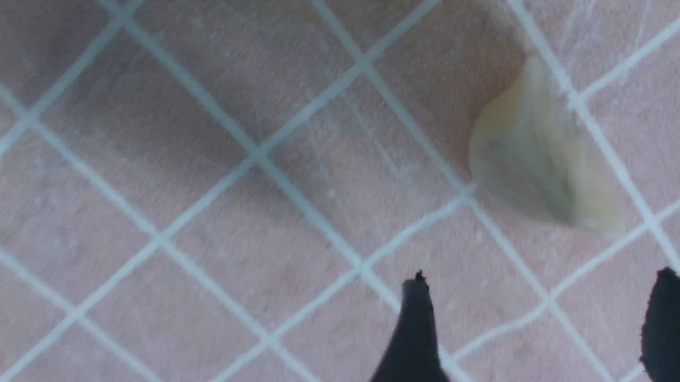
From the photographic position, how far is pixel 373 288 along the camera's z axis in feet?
0.52

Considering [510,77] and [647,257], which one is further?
[647,257]

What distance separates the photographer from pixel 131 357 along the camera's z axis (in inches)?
6.46

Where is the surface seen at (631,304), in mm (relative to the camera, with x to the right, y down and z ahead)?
(97, 36, 167)

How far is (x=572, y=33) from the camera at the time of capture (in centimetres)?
13.4

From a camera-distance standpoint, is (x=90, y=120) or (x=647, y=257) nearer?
(x=90, y=120)

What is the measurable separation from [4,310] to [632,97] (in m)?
0.20

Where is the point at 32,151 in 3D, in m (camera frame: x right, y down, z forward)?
(-0.091, -0.014, 0.138)

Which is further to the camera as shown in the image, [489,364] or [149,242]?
[489,364]

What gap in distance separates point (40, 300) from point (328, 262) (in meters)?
0.09

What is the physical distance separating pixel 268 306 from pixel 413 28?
3.84 inches

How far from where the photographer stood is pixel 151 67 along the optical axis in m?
0.13

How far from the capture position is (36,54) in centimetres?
12.9

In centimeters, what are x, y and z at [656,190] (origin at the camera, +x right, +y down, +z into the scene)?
(9.6, -0.3, 15.2)

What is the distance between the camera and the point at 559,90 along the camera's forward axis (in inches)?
5.49

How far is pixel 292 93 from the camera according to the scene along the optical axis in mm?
136

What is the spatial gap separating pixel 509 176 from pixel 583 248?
37mm

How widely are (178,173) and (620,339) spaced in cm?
16.0

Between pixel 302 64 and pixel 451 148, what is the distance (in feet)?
0.16

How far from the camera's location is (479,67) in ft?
0.45

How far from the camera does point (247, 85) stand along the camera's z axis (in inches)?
5.29
